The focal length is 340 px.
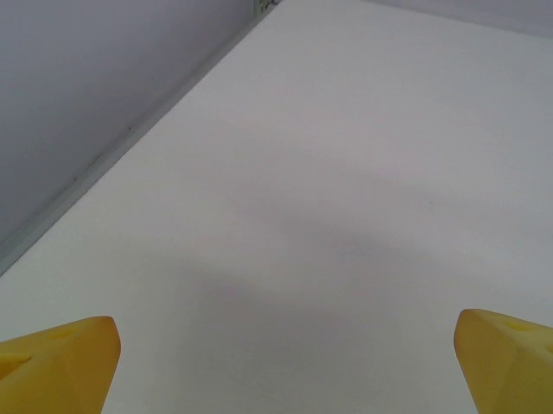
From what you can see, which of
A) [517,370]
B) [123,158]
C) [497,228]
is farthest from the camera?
[123,158]

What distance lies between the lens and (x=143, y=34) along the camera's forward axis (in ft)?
1.062

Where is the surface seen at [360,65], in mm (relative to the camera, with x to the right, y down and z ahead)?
(89, -144, 345)

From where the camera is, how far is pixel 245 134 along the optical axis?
280 millimetres

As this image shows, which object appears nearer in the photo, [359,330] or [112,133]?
[359,330]

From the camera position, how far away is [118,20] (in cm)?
29.3

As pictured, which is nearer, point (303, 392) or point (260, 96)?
point (303, 392)

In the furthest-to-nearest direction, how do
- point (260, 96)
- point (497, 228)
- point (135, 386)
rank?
point (260, 96) → point (497, 228) → point (135, 386)

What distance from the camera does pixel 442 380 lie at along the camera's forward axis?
6.84 inches

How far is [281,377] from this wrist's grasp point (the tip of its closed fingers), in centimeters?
9.6

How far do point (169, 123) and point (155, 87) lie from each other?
108 mm

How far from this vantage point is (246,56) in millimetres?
351

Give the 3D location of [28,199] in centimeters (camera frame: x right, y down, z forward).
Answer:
(-19.5, -0.6, 26.7)

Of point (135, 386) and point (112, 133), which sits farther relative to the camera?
point (112, 133)

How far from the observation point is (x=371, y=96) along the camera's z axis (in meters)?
0.315

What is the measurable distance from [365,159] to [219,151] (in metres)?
0.116

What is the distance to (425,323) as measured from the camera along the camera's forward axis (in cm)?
19.1

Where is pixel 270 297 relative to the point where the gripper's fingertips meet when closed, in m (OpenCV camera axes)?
(-0.004, 0.019, 0.105)

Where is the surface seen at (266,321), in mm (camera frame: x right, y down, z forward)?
(-4, 64, 190)

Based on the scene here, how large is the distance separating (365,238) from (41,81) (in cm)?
25.9

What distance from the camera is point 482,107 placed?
0.310m

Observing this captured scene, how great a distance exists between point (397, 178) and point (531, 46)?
28.3cm

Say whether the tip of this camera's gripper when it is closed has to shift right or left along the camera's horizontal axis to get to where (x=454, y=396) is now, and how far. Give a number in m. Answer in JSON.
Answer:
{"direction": "right", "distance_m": 0.089}

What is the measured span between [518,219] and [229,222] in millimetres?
201

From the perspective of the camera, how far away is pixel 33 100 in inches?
9.66

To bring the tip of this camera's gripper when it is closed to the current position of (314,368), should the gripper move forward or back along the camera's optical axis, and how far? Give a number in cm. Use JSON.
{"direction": "forward", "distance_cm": 8.3}

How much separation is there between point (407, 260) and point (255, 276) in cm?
9.7
